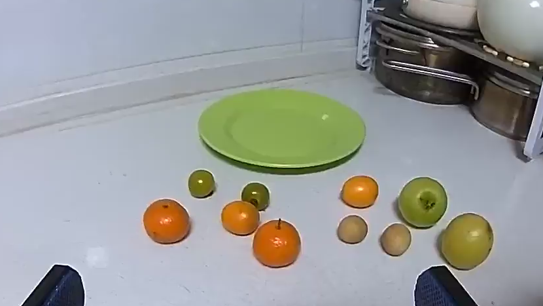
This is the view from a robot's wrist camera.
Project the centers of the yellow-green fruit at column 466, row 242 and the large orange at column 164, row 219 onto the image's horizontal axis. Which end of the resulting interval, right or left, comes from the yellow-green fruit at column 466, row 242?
Right
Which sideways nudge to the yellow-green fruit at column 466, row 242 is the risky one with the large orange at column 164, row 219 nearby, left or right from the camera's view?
Left
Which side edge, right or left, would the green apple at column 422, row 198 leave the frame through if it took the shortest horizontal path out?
Right
